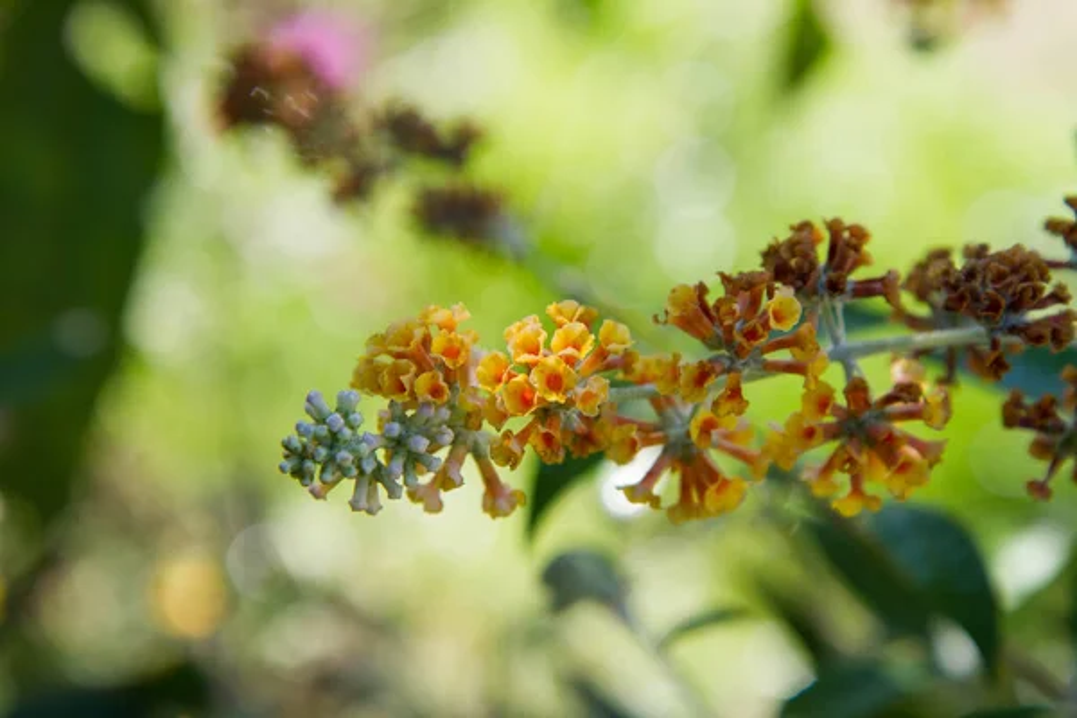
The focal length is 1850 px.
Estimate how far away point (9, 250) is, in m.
0.451
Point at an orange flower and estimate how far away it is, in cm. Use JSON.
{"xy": [862, 442], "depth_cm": 24.9}
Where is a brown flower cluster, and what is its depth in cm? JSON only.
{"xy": [359, 140], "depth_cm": 35.4}
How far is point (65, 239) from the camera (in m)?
0.449
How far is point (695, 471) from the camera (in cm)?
25.1
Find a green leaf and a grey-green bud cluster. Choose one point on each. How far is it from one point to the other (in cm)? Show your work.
Green leaf: pixel (943, 569), depth ~ 30.0 cm
Grey-green bud cluster: pixel (363, 449), depth ~ 23.1 cm
Gap across the image ~ 9.0 cm
Depth gap = 30.0 - 23.1 = 6.9 cm
Straight-line distance = sqrt(gap across the image**2 + depth gap**2) = sqrt(9.0**2 + 6.9**2) = 11.3 cm
